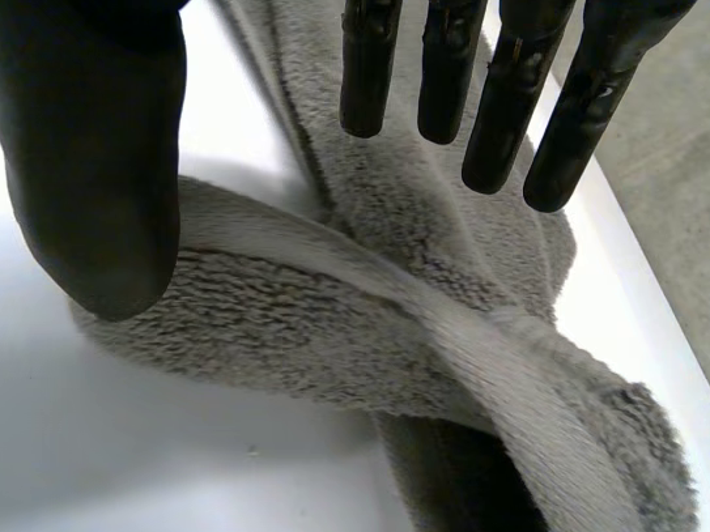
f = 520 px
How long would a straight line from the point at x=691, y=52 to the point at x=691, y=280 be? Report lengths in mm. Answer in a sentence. A straight line from the point at x=691, y=52 to the point at x=691, y=280 would be 284 millimetres long.
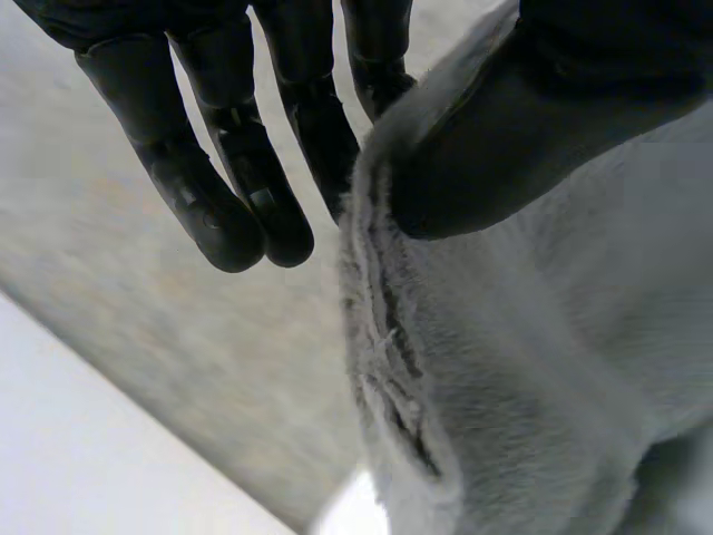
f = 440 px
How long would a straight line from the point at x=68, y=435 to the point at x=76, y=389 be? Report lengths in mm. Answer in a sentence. A straight line from the point at x=68, y=435 to the point at x=76, y=389 would be 71 millimetres long.
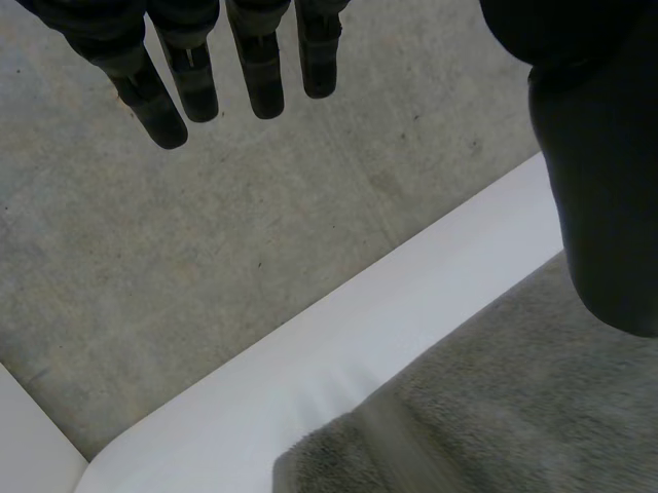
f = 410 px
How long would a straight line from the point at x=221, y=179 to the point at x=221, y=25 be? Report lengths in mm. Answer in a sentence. A straight line from the point at x=221, y=179 to the point at x=221, y=25 would be 219 millimetres long.
